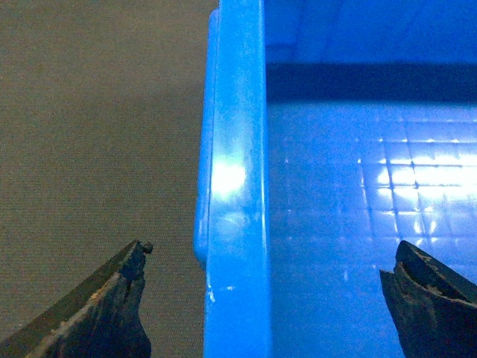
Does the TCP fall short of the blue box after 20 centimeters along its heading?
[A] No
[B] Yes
A
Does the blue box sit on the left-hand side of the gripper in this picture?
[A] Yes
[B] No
B
